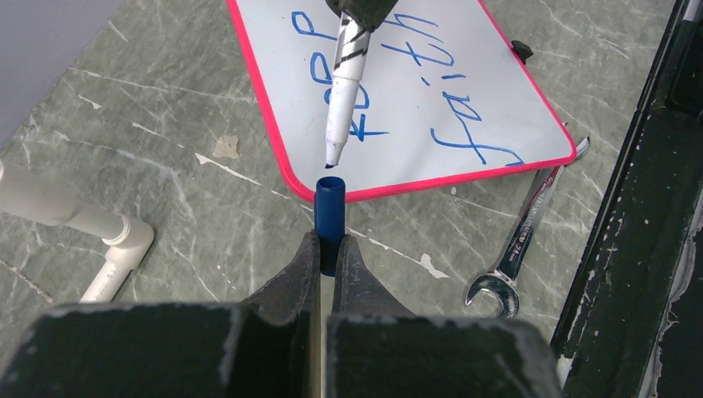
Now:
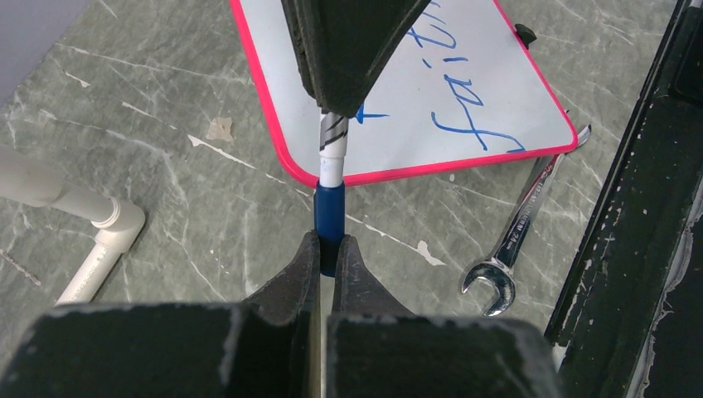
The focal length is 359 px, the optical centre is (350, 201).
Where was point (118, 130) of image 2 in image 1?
[128, 149]
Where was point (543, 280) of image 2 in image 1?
[546, 292]
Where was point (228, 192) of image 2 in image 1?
[234, 209]
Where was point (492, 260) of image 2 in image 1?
[495, 272]
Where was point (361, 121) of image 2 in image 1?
[361, 139]
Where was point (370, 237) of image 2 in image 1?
[374, 251]
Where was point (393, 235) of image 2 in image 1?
[396, 248]
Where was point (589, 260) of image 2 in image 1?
[592, 271]
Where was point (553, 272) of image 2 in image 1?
[556, 283]
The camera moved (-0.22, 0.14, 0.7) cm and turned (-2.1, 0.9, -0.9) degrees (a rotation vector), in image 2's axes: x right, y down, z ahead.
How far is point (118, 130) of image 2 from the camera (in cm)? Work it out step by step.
In image 1: (128, 149)
Lens distortion: small
Corrected for the turn = (128, 149) rotated by (2.1, -0.9, 0.9) degrees = (120, 131)
Disparity in x = 120 - 118 = 2 px, too small to triangulate
Depth by eye ~ 44.1 cm
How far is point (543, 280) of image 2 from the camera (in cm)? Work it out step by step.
In image 1: (546, 292)
Lens distortion: small
Corrected for the turn = (546, 292) rotated by (2.1, -0.9, 0.9) degrees = (536, 280)
Disparity in x = 536 - 543 = -7 px, too small to triangulate
Depth by eye ~ 33.0 cm
